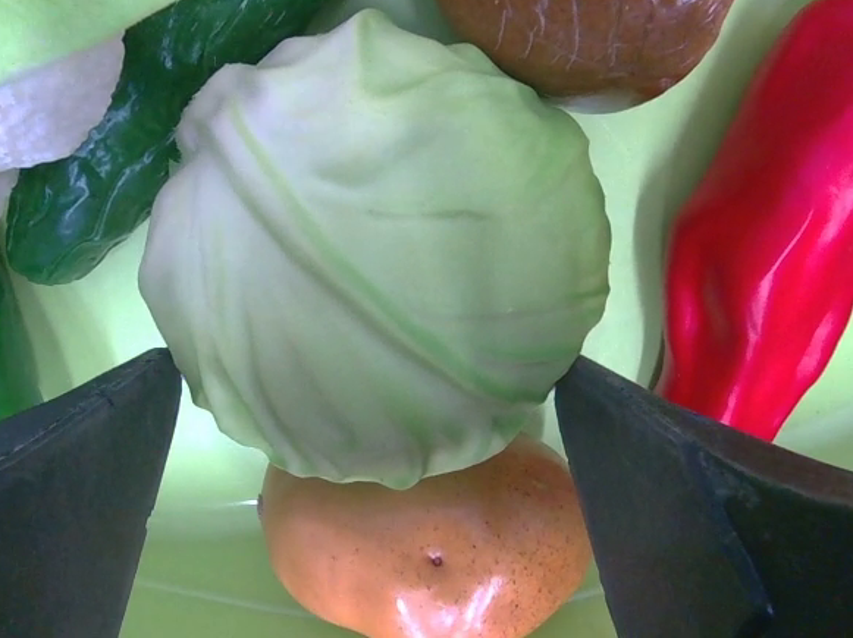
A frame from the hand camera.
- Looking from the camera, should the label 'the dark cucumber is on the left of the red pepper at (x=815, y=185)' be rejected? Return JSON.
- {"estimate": "no"}
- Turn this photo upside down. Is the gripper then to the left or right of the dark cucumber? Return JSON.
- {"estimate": "left"}
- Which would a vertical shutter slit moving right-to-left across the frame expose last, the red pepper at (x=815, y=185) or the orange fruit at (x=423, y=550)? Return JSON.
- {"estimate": "the orange fruit"}
